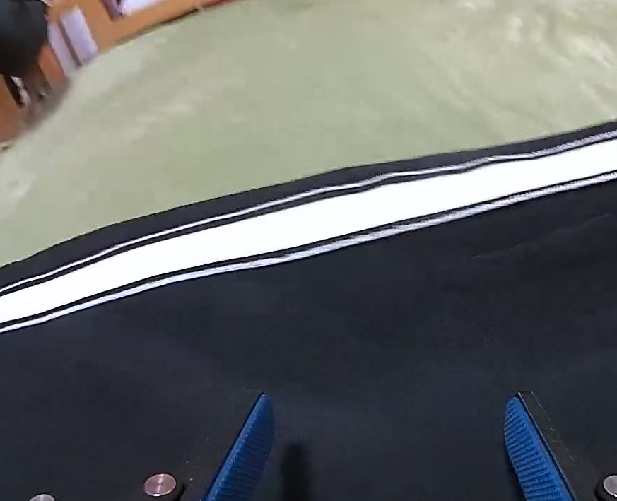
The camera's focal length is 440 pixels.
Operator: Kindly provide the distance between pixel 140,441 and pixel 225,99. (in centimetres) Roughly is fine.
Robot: 43cm
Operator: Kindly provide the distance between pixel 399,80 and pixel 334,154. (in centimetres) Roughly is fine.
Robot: 14cm
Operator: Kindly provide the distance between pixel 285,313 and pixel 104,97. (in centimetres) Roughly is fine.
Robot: 77cm
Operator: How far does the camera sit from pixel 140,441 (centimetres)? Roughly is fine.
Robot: 18cm
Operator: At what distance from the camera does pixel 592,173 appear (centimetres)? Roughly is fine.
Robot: 19cm
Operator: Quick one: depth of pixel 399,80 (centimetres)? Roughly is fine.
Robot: 42cm
